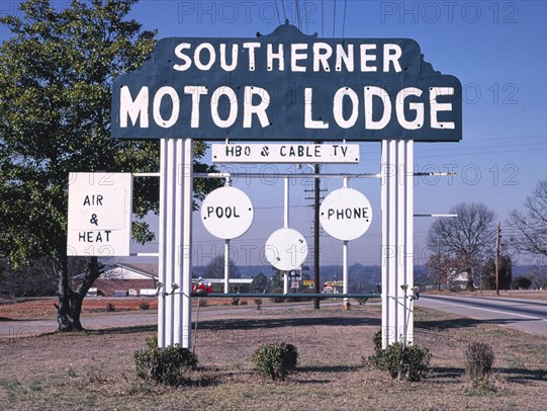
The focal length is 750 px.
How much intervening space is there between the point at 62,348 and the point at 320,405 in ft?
38.0

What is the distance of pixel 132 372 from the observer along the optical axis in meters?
12.8

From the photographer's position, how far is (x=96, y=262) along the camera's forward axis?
82.0 ft

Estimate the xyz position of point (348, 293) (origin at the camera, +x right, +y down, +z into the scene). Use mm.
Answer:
(1190, 1391, 11955)

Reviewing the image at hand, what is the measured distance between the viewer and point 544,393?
10.9 m

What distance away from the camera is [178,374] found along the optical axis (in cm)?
1108

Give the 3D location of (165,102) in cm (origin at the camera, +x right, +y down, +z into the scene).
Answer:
(-173, -164, 1202)

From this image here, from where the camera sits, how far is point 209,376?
12.0m

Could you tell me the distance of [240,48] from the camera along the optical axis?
12.0 metres

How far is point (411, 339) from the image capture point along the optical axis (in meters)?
11.7

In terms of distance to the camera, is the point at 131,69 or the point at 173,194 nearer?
the point at 173,194

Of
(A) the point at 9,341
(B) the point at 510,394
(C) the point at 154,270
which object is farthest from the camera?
(C) the point at 154,270

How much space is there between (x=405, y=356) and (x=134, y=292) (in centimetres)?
6883

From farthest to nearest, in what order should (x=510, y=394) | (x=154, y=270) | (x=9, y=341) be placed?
(x=154, y=270) > (x=9, y=341) > (x=510, y=394)

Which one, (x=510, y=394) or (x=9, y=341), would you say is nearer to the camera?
(x=510, y=394)

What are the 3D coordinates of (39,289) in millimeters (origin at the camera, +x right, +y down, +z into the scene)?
(-20728, 7403, 66849)

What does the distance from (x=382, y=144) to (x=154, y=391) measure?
5149mm

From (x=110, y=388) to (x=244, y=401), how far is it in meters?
2.34

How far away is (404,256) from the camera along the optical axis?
11725mm

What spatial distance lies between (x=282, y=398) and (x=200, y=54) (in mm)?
5526

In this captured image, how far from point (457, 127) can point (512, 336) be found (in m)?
13.1

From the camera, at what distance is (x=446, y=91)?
1194cm

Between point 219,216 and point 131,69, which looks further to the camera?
point 131,69
